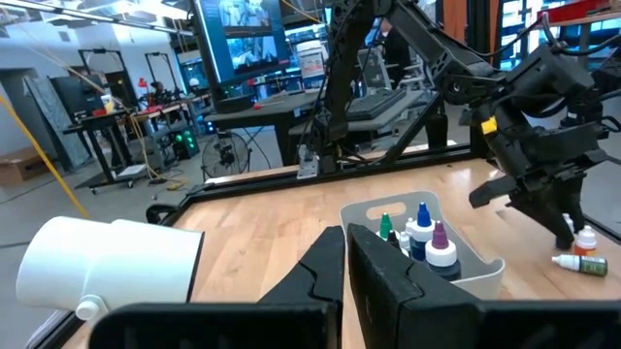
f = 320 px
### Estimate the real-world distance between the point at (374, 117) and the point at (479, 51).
Straight line: 408 mm.

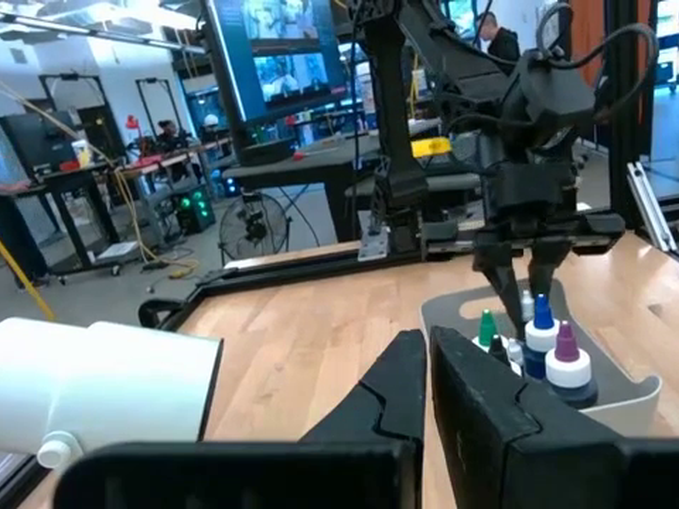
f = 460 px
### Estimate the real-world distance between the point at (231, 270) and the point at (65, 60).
Straight line: 5086 mm.

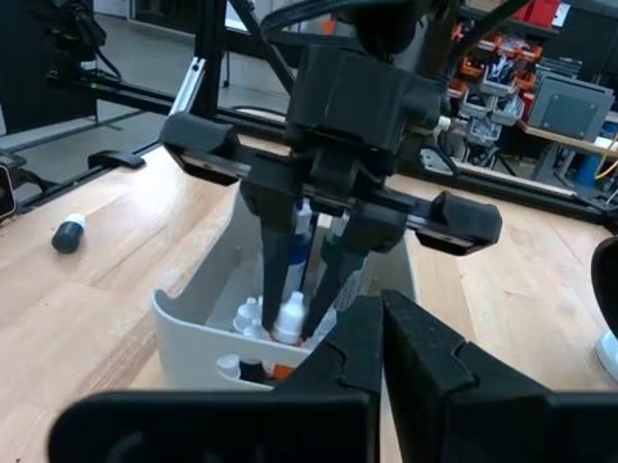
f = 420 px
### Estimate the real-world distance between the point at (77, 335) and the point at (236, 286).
Straight line: 116 mm.

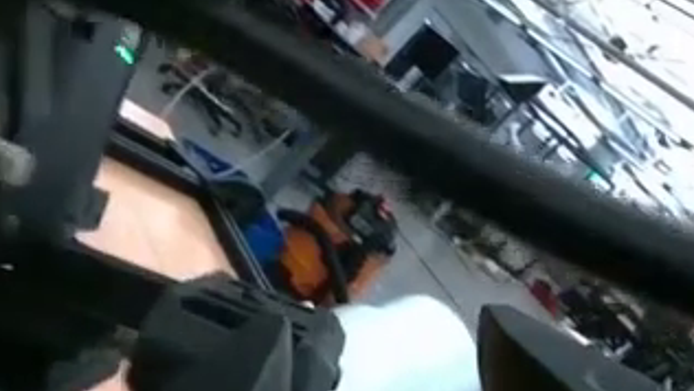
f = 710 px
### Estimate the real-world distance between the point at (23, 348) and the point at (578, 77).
Straight line: 5046 mm.

